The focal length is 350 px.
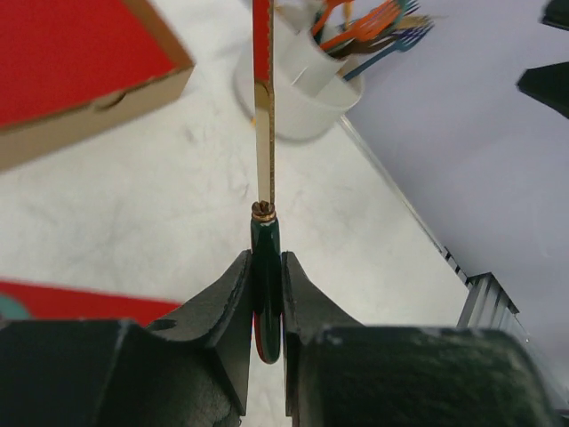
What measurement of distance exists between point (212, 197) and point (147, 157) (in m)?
0.079

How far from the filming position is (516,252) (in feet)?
1.850

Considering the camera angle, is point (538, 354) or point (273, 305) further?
point (538, 354)

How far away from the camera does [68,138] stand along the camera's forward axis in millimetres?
307

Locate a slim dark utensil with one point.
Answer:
(263, 133)

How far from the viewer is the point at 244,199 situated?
40.7 centimetres

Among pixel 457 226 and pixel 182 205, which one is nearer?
pixel 182 205

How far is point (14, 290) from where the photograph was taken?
0.874ft

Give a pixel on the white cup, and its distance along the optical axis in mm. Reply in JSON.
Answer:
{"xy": [307, 107], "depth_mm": 390}

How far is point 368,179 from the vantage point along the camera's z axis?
536 millimetres

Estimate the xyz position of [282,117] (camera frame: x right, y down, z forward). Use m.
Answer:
(0.000, -0.117, 0.413)

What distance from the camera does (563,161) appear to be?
45.9 centimetres

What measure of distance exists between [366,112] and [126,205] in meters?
0.426

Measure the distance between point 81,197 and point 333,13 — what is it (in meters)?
0.341

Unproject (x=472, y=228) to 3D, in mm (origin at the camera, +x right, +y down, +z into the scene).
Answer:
(322, 18, 589)

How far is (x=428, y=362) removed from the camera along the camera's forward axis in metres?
0.031

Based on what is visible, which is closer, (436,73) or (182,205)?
(182,205)

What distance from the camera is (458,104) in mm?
498

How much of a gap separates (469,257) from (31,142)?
651 mm
